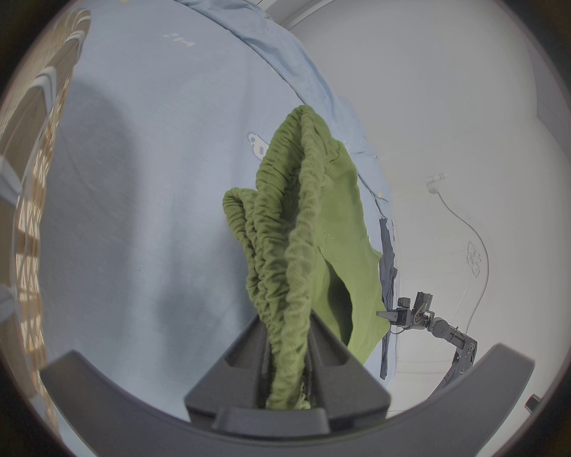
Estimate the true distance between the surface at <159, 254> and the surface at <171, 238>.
The distance separating the surface at <159, 254> and the surface at <171, 238> is roughly 1.3 centimeters.
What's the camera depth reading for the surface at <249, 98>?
The surface at <249, 98> is at a depth of 17.3 centimeters.
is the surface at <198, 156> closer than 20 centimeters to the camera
Yes
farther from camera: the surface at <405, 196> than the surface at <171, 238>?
Yes
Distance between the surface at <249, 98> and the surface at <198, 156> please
The vector from the surface at <249, 98> to the surface at <198, 156> has a length of 13.8 centimeters.
